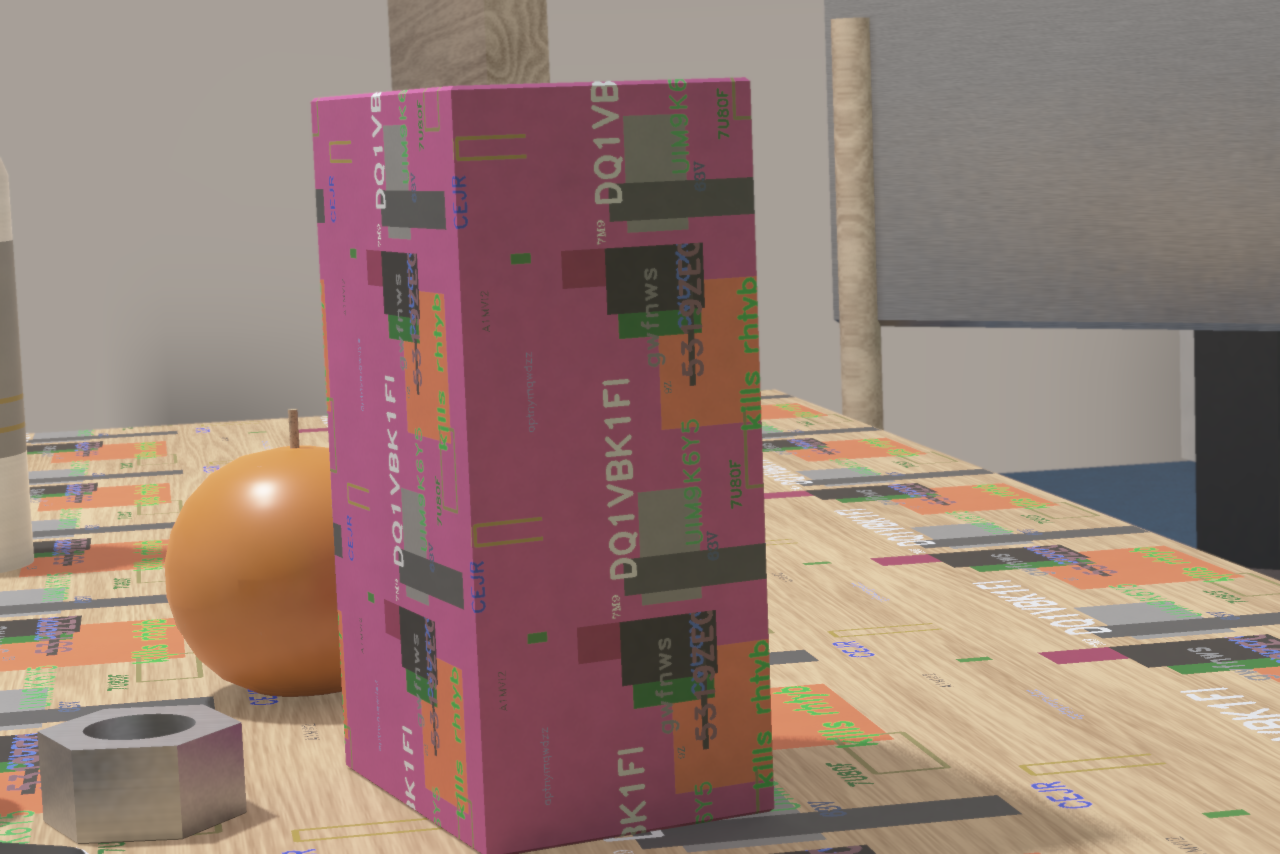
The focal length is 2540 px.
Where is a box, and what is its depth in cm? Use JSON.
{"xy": [547, 454], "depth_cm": 51.0}
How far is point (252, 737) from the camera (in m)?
0.626
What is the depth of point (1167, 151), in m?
1.592
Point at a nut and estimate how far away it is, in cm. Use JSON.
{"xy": [142, 773], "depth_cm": 53.4}
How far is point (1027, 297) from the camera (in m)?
1.656
